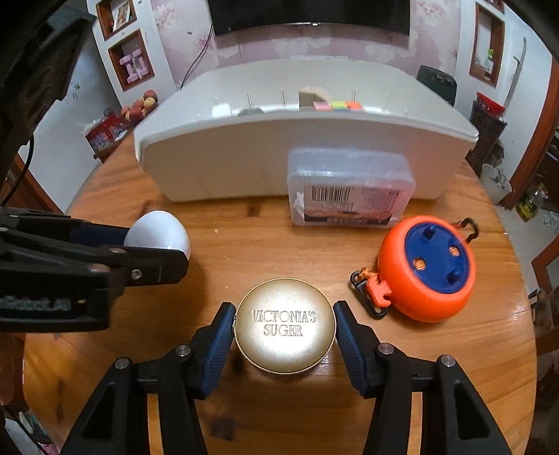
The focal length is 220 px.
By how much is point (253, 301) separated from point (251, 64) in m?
0.34

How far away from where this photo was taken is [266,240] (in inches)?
6.92

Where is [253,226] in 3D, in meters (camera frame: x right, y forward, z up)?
(-0.022, 0.185, 0.001)

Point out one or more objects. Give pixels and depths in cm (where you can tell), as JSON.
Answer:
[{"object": "clear plastic box", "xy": [350, 190]}, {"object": "round gold tin", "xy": [285, 328], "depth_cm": 9.5}]

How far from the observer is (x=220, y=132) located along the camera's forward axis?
0.469 ft

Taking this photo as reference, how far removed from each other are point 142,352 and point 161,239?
0.324 ft

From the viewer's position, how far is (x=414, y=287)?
0.342 ft

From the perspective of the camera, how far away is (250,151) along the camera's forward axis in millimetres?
157

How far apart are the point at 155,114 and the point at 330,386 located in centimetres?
28.7

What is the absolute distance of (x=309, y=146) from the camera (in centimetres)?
14.9

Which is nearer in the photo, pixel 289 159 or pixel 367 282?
pixel 367 282

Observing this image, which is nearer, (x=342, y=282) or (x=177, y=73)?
(x=342, y=282)

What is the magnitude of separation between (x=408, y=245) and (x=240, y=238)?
12.7cm

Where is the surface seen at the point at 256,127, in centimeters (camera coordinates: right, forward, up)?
(-1.6, 13.9, 6.8)

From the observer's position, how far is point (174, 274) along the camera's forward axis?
0.10 meters

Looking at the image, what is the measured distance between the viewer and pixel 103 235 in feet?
0.36

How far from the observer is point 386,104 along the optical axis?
30.0 cm

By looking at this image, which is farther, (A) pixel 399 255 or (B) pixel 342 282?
(B) pixel 342 282
